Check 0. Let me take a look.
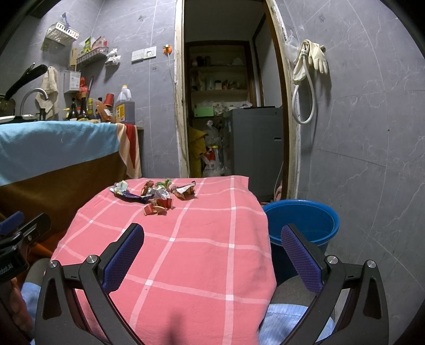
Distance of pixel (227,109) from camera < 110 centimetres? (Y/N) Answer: N
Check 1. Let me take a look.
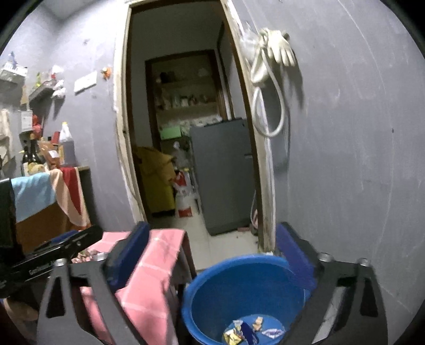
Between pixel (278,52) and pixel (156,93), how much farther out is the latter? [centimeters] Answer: about 137.6 centimetres
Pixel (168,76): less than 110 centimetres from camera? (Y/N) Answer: N
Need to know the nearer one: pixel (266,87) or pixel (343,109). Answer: pixel (343,109)
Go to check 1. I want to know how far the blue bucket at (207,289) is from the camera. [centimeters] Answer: about 33.4 centimetres
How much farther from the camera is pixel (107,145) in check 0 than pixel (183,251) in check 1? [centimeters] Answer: 7.6 centimetres
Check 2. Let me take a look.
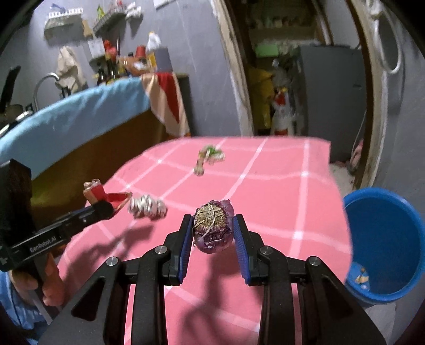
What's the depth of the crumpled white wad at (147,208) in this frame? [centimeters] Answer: about 20.5 centimetres
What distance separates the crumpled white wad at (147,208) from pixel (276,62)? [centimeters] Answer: about 166.6 centimetres
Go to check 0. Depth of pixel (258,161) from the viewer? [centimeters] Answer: about 131.6 centimetres
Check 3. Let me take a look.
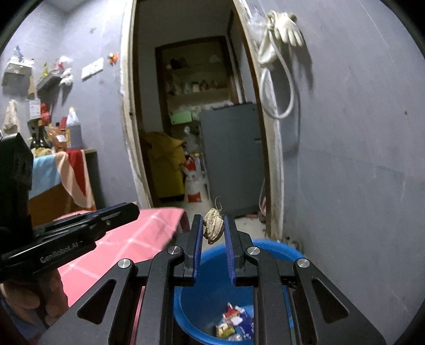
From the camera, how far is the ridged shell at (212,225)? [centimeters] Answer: about 11.6 centimetres
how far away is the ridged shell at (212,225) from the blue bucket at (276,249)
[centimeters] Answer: about 27.6 centimetres
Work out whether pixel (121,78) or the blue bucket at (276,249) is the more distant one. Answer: pixel (121,78)
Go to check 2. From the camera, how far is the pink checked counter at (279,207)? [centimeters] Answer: about 18.3 centimetres
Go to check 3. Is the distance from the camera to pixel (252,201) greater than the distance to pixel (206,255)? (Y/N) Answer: Y
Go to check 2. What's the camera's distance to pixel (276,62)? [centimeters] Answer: about 118.7 centimetres
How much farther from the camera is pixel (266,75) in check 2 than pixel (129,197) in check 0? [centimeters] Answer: 83.3 centimetres
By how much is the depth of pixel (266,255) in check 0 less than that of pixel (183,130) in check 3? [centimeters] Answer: 147.3 centimetres
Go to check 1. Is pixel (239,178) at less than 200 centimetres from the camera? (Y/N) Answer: Y
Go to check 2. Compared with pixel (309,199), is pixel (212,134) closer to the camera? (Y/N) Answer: N
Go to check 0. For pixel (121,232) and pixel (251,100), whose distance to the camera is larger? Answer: pixel (251,100)
